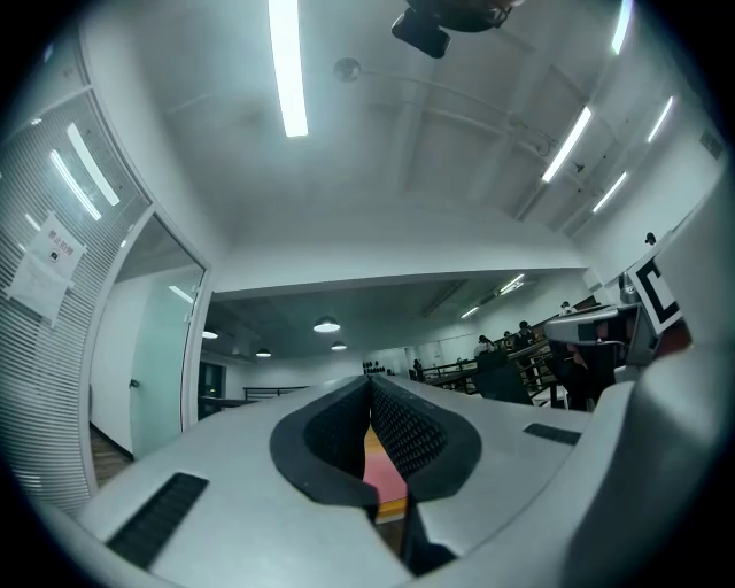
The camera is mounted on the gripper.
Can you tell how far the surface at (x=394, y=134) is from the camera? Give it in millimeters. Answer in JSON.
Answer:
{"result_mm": 2015}
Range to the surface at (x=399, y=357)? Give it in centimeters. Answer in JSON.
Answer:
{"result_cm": 657}
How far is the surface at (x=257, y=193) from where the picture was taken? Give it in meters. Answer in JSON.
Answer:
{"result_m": 2.24}
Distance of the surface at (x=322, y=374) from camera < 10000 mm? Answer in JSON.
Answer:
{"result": true}
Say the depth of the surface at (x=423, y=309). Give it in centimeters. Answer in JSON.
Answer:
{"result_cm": 691}
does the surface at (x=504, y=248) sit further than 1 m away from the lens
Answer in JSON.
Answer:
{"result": true}
